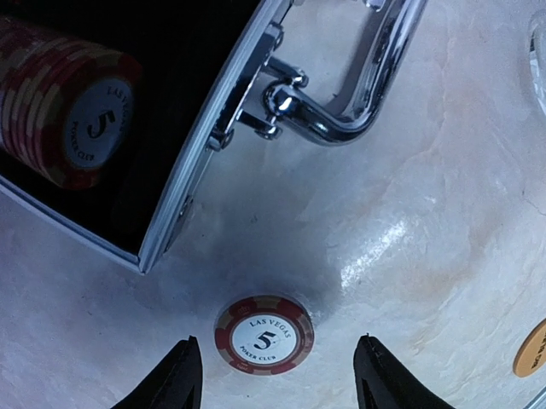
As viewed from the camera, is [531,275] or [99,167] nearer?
[99,167]

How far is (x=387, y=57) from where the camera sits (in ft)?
0.273

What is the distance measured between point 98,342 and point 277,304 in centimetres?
8.7

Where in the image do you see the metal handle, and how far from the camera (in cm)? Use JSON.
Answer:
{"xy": [357, 94], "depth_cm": 8.8}

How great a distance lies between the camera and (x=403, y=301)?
0.375 feet

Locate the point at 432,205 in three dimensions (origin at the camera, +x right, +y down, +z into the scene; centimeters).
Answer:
(6.2, 0.0, 10.6)

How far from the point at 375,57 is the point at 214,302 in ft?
0.342

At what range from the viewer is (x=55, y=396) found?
0.122 metres

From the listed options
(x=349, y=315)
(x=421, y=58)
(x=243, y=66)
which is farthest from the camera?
(x=349, y=315)

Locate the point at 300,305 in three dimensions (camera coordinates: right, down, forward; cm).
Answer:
(1.0, 3.9, 11.2)

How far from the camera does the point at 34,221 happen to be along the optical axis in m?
0.100

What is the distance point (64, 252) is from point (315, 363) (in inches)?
4.62

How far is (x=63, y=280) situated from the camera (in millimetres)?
106

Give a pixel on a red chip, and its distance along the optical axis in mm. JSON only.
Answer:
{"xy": [264, 334], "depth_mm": 111}

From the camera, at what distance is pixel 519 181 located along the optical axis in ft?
0.348

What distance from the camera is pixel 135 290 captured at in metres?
0.108

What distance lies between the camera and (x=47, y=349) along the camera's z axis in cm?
11.4

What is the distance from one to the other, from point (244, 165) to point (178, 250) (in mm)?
39

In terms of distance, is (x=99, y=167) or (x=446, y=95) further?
(x=446, y=95)
